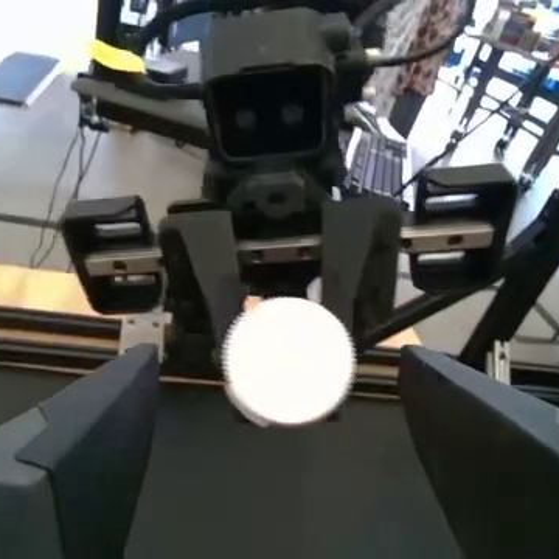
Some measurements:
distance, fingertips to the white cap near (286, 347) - 15 millimetres
